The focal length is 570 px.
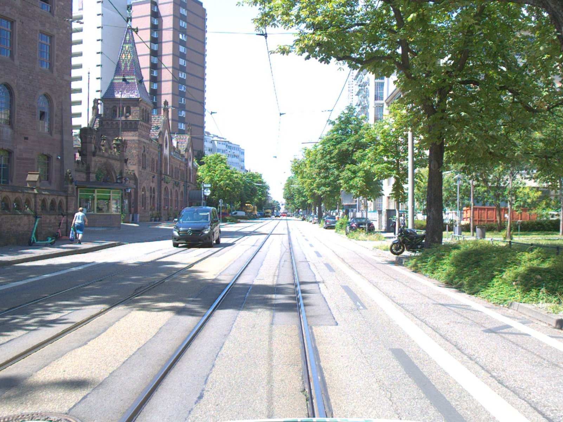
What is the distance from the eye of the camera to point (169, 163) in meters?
70.4

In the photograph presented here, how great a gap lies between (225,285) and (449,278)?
5.71m

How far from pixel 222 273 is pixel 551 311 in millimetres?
8370

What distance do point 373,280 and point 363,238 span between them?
22.4m

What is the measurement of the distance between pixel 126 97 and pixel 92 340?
53.7 meters

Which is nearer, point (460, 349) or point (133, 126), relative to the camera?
point (460, 349)

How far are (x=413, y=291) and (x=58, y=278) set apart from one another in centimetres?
829

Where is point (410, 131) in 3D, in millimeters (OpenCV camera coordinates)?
(5567, -3273, 24446)

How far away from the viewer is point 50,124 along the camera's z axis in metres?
38.0

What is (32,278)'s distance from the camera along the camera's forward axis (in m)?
13.7

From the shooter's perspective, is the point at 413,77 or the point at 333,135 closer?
the point at 413,77

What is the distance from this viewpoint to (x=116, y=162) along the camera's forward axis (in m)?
53.1

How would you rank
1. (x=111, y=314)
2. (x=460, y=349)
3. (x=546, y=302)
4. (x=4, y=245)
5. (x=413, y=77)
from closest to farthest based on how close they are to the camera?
(x=460, y=349) < (x=111, y=314) < (x=546, y=302) < (x=413, y=77) < (x=4, y=245)

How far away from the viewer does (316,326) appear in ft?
26.3

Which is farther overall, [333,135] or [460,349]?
[333,135]

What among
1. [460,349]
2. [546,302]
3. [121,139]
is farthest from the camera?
[121,139]

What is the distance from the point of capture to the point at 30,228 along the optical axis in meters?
24.2

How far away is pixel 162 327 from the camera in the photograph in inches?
302

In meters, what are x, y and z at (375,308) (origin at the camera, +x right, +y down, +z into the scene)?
(1.59, 1.56, 9.55)

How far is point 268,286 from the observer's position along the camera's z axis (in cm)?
1221

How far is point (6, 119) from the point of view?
34.6 meters

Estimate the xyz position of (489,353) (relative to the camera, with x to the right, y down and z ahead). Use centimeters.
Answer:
(239, 156, 646)

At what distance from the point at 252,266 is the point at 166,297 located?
6.64 metres
